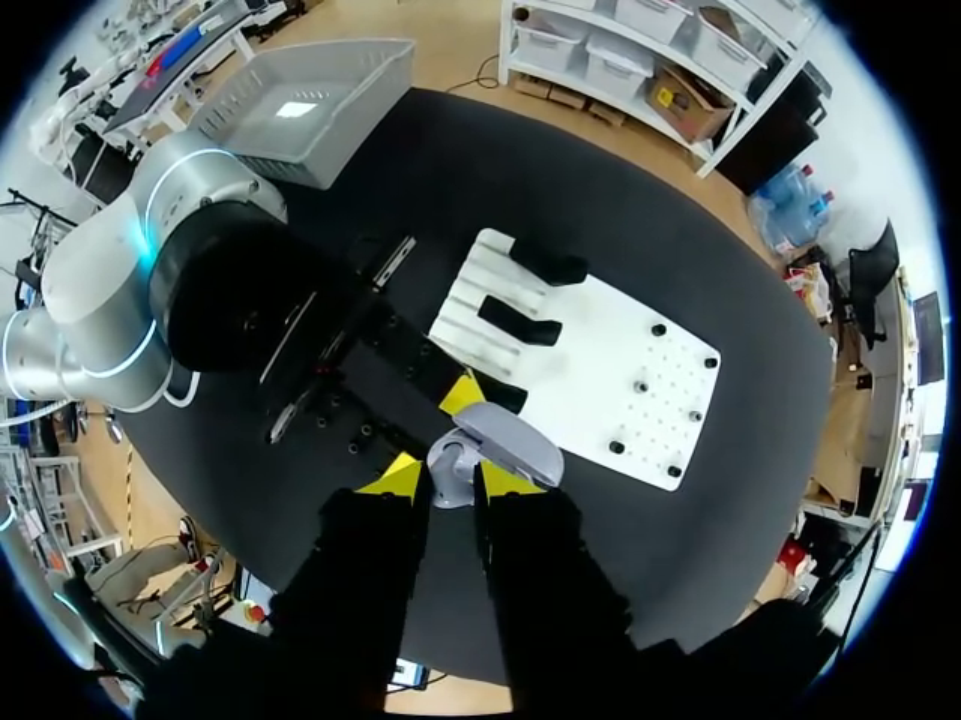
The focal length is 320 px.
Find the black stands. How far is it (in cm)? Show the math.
Pixel: (518, 321)
Endpoints: (479, 308), (556, 338)
Size in the image = √((556 − 479)² + (338 − 308)²) = 83 px
Physical size ≈ 6.6 cm
Distance = focal length × physical size ÷ size in the image = 320 × 6.6 ÷ 83 = 25.4 cm
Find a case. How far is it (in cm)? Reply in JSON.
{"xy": [496, 438], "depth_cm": 11.1}
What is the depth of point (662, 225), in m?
0.295
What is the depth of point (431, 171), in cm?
30.9
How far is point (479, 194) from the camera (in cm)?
30.4
